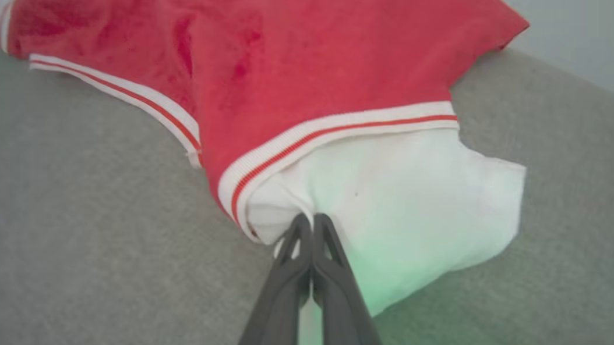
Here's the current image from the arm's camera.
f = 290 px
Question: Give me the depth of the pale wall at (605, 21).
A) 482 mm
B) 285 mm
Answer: B)

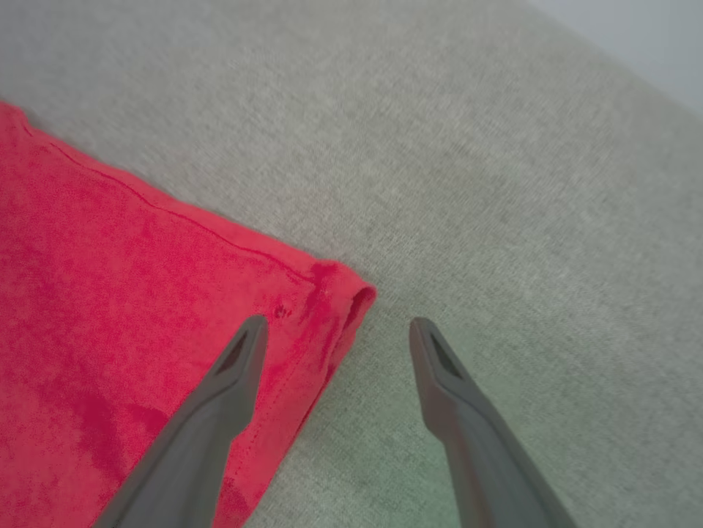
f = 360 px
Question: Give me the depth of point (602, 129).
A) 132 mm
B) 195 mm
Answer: B)

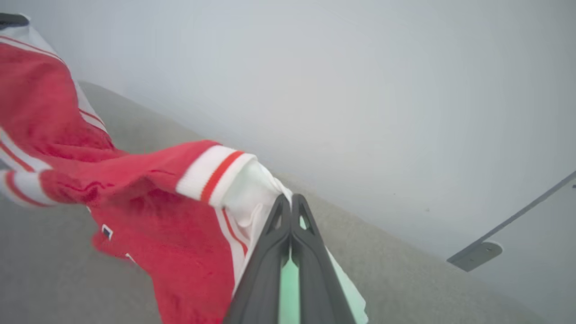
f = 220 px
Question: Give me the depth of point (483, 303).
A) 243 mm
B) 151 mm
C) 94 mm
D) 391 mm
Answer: A)

